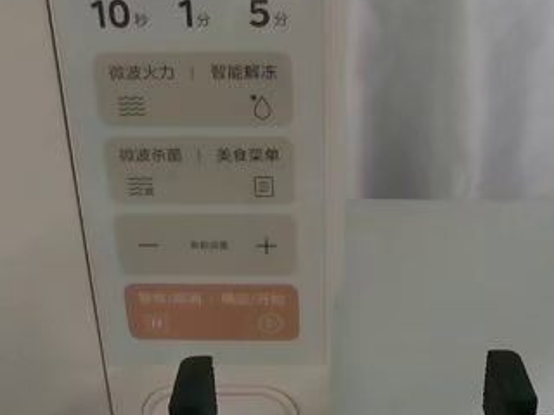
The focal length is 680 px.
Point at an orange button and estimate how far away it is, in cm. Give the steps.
Location: (212, 313)
Endpoints: (127, 312), (298, 312)
Apparent span = 298 - 127 = 171 px
Physical span: about 5.8 cm
Depth = focal length * physical span / apparent span = 680 * 5.8 / 171 = 23.1 cm
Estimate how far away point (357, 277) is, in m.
0.41
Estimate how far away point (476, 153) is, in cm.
57.2
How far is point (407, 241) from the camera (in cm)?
44.7
